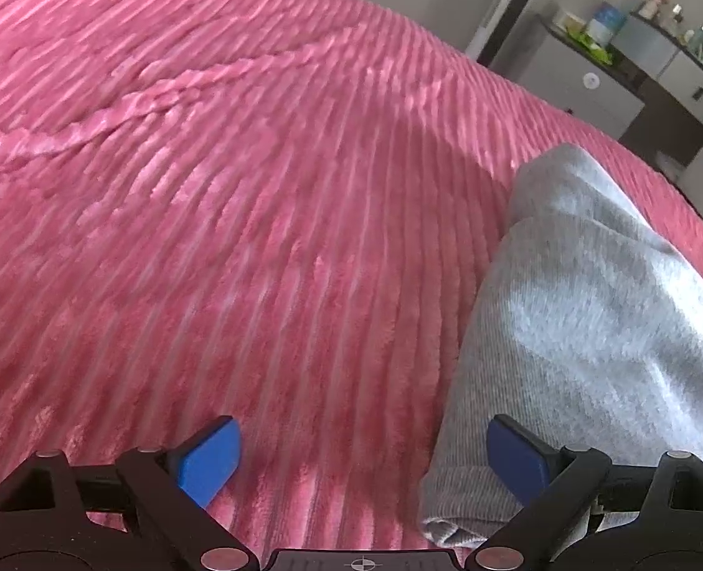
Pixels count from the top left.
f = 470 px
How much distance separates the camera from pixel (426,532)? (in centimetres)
14.3 cm.

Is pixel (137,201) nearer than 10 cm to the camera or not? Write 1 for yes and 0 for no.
0

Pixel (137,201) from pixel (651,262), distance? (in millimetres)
261 mm.

